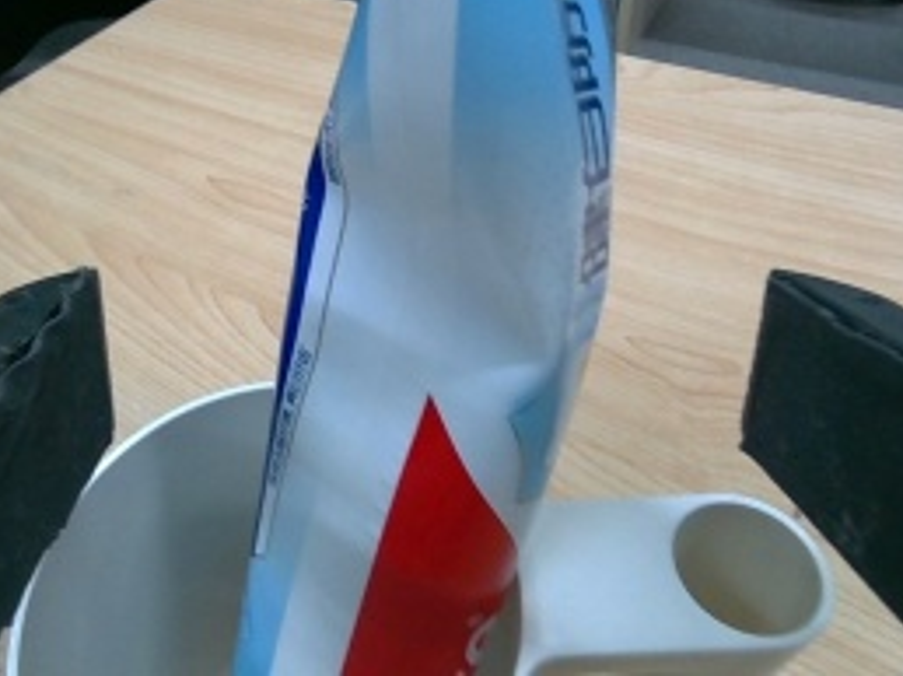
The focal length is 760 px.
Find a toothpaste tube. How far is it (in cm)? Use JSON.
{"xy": [453, 236], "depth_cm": 8.3}
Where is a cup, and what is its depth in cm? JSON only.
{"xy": [677, 583], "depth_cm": 10.5}
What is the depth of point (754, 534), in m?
0.112
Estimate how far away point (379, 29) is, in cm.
7.9
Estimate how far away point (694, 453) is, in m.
0.229
